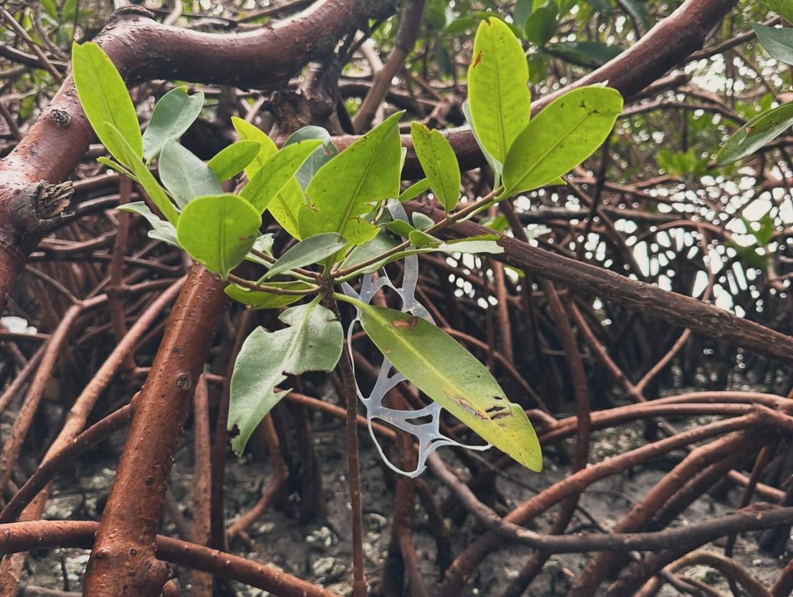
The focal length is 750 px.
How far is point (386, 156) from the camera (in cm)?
37.4
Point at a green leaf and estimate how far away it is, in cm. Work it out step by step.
Pixel: (453, 381)
Opposite edges: (356, 303), (541, 458)
Span in pixels = sqrt((541 - 356)^2 + (458 - 303)^2) = 241 px
True span: about 13.3 cm
Depth = focal length * true span / span in pixels = 750 * 13.3 / 241 = 41.4 cm
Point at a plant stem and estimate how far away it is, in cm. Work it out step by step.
Pixel: (352, 463)
Opposite edges: (331, 296), (362, 596)
Span in pixels = sqrt((362 - 331)^2 + (596 - 296)^2) = 302 px
True span: about 18.8 cm
Depth = focal length * true span / span in pixels = 750 * 18.8 / 302 = 46.7 cm
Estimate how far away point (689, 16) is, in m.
0.635
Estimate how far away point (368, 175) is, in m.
0.376
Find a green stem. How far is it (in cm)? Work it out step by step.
Pixel: (429, 231)
Opposite edges: (334, 280), (502, 189)
Span in pixels = sqrt((502 - 334)^2 + (280 - 189)^2) = 191 px
True span: about 10.1 cm
Depth = focal length * true span / span in pixels = 750 * 10.1 / 191 = 39.7 cm
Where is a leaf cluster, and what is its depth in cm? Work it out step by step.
Pixel: (347, 220)
Opposite edges: (124, 208), (560, 180)
Span in pixels = sqrt((560 - 124)^2 + (208 - 180)^2) = 437 px
True span: about 22.2 cm
Depth = focal length * true span / span in pixels = 750 * 22.2 / 437 = 38.1 cm
